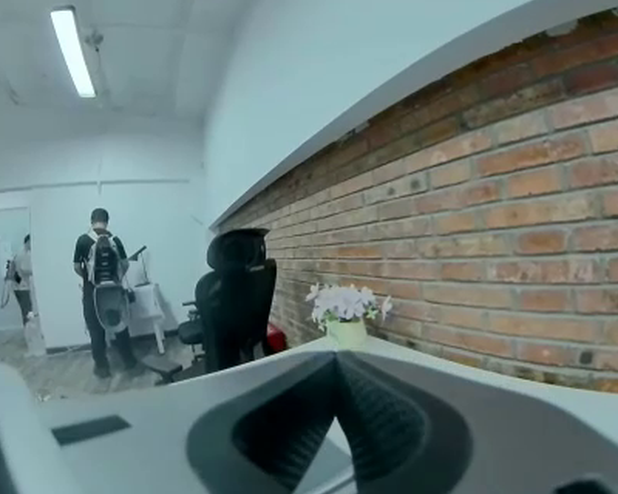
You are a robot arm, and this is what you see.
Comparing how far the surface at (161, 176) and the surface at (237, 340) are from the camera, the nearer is the surface at (237, 340).
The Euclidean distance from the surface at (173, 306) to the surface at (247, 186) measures 2.39 m.
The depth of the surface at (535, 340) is 0.35 m.
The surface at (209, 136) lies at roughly 2.62 m from the camera.
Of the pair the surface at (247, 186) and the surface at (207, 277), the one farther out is the surface at (247, 186).
